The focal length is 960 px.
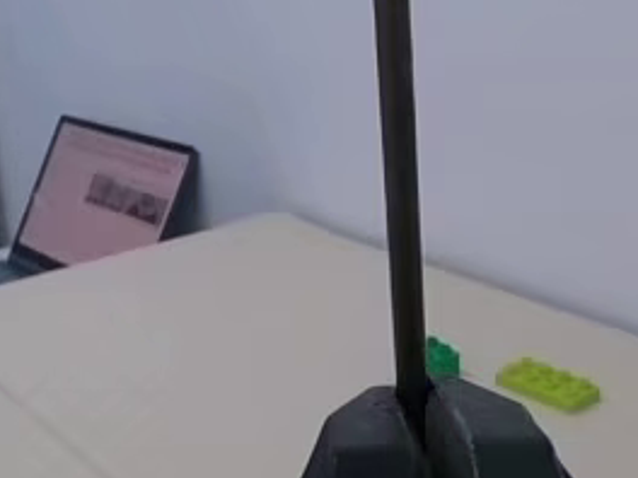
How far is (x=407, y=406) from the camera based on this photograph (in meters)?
0.090

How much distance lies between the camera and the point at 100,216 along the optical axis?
1.273 meters

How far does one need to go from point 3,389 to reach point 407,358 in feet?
2.080

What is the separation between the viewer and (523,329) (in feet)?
2.395

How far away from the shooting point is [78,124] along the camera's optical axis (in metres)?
1.355

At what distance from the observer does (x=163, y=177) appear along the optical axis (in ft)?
3.955

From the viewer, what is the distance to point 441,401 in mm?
87

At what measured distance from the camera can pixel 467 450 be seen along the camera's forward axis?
76mm

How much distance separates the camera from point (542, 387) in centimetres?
62.6

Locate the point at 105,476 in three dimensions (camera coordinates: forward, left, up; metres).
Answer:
(0.556, 0.128, -0.143)

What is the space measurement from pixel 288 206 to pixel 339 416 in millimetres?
960

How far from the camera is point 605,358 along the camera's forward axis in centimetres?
67.8

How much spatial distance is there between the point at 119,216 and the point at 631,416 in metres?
0.803

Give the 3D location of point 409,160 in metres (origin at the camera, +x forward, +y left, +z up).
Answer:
(0.093, -0.009, 0.008)

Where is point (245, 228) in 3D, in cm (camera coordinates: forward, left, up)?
(98.3, 7.6, 1.0)

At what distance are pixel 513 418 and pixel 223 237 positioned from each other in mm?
878
